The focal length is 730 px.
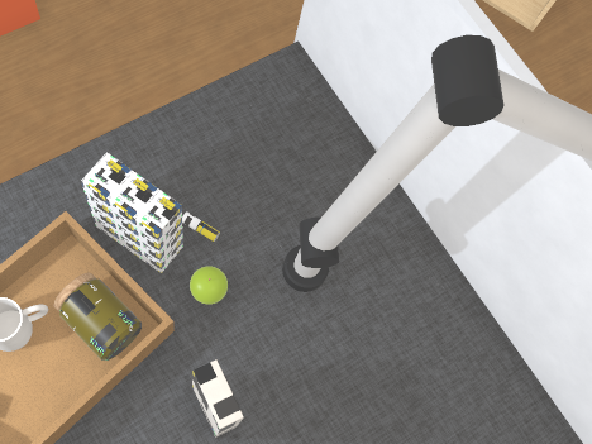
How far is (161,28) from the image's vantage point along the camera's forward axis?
218.7cm

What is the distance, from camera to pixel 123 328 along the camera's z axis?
1.12 m

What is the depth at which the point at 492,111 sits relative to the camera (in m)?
0.71

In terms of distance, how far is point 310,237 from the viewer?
1.11 meters

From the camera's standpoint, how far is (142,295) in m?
1.16

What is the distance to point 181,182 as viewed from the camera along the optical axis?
1.32 metres

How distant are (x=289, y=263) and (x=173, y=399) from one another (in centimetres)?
29.9

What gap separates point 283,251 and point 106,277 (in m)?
0.31

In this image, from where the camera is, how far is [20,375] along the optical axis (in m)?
1.15

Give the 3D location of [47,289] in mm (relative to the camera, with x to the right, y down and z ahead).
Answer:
(-422, 114, 1209)

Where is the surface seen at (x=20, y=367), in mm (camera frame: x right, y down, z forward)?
(-449, 238, 1157)

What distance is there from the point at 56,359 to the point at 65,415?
0.12 meters

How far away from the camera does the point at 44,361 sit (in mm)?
1166

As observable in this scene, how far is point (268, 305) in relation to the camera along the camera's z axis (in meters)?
1.26

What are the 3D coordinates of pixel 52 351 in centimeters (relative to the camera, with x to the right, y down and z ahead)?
(-40.2, 21.3, 117.4)
